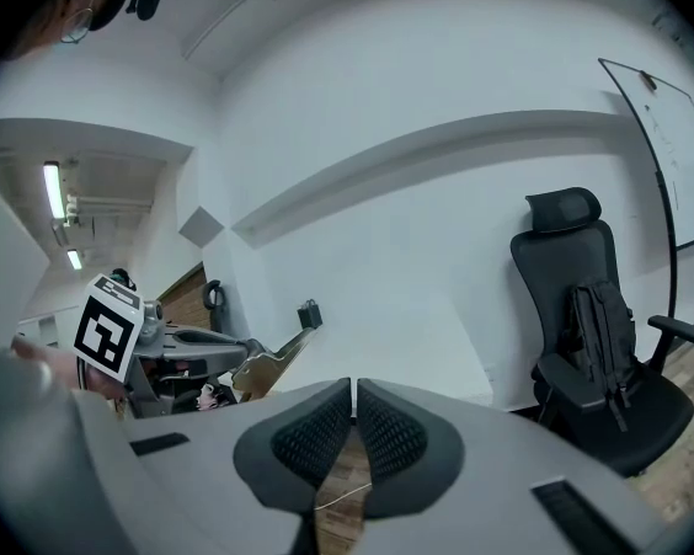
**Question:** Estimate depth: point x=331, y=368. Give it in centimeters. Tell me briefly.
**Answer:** The camera's distance to point x=331, y=368 comes out to 55.2 cm.

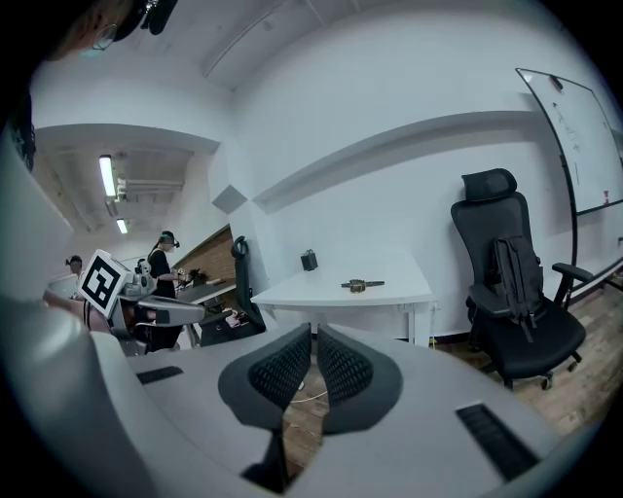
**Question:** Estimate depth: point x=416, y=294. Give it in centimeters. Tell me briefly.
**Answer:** The camera's distance to point x=416, y=294 comes out to 42.0 cm.

